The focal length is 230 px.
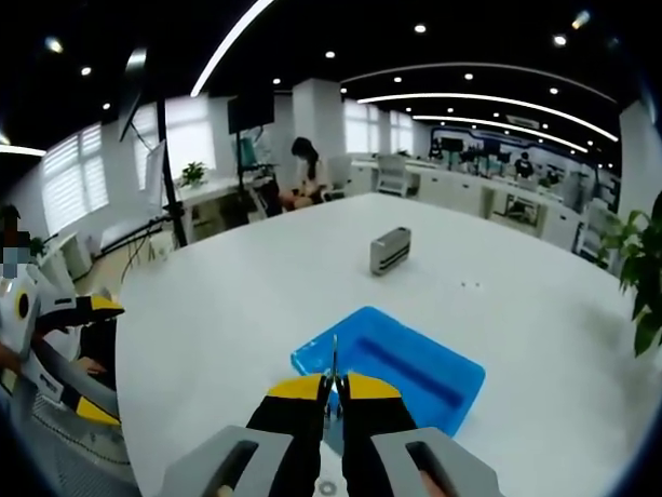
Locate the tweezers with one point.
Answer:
(335, 360)

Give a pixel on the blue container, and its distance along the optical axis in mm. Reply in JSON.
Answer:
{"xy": [416, 370], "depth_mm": 226}

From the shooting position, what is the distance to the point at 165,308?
13.68 inches

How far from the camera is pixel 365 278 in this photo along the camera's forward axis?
431 mm

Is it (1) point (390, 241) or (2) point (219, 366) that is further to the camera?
(1) point (390, 241)

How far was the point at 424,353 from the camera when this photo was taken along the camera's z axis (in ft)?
0.72

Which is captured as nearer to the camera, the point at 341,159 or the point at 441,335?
the point at 441,335

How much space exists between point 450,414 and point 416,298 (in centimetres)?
21.5

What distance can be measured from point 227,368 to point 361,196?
3.304 feet

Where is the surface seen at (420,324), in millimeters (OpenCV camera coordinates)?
(133, 111, 306)

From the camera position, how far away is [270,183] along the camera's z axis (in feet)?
7.84

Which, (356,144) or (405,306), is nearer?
(405,306)

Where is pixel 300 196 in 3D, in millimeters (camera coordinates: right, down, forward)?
(-306, -534, 2271)

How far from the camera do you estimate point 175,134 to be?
10.142ft

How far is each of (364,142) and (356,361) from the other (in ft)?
19.53

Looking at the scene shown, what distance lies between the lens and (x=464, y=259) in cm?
48.3

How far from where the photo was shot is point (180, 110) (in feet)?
9.80

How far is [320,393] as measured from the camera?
77mm

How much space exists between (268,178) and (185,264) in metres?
1.96
